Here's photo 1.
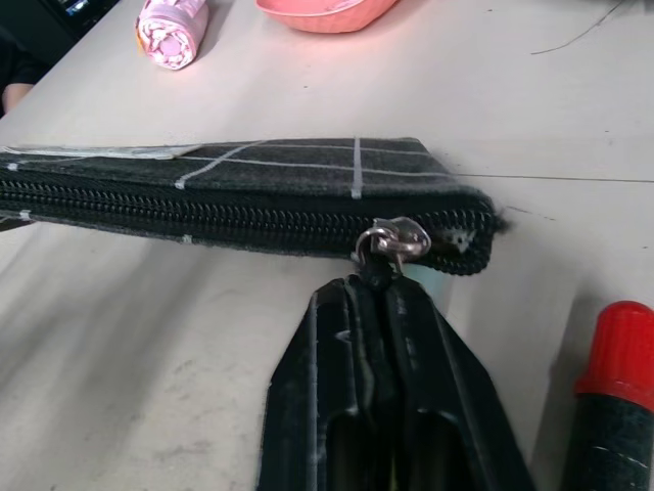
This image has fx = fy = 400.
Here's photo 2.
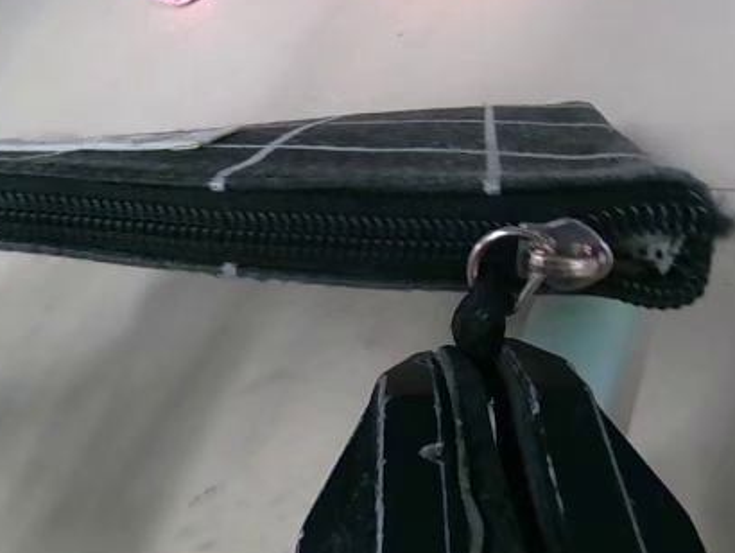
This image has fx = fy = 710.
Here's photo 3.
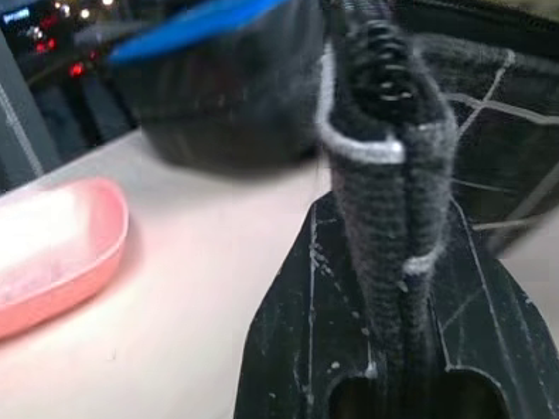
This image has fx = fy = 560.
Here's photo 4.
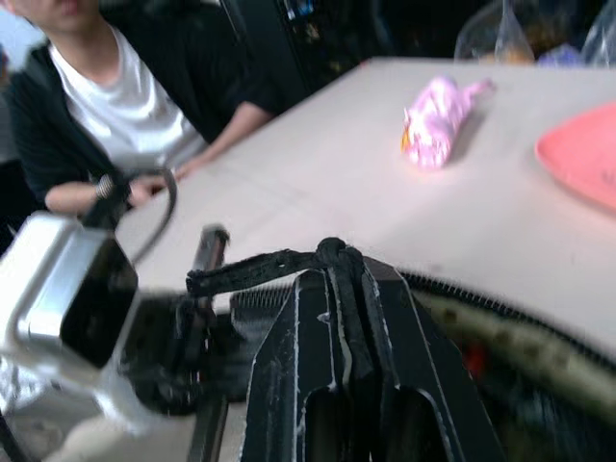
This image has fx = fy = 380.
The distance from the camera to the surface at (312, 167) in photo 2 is 11 centimeters.
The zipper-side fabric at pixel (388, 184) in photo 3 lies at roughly 5 centimeters from the camera.
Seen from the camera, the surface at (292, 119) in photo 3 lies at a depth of 41 centimeters.
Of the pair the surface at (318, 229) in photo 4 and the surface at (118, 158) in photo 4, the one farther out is the surface at (118, 158) in photo 4.
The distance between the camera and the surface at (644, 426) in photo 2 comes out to 16 centimeters.
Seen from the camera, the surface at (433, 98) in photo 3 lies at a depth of 6 centimeters.
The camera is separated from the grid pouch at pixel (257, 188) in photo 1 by 10 centimeters.
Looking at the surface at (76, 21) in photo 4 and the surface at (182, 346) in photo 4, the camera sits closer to the surface at (182, 346) in photo 4.
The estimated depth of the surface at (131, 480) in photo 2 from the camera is 23 centimeters.
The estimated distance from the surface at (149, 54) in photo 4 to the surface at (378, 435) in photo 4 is 91 centimeters.
